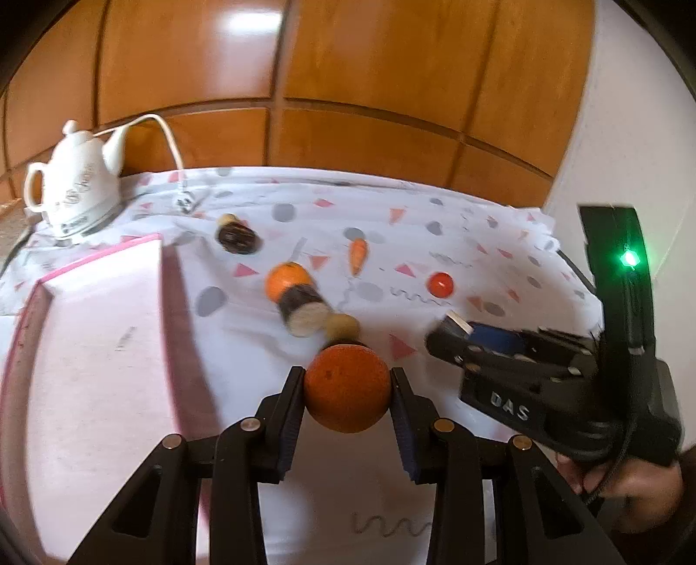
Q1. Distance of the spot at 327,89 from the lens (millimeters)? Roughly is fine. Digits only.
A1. 358

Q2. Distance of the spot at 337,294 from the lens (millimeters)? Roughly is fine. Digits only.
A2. 263

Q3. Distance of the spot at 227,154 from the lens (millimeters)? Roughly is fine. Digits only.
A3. 406

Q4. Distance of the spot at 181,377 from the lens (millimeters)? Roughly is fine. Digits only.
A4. 158

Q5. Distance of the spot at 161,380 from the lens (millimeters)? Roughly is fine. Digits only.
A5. 151

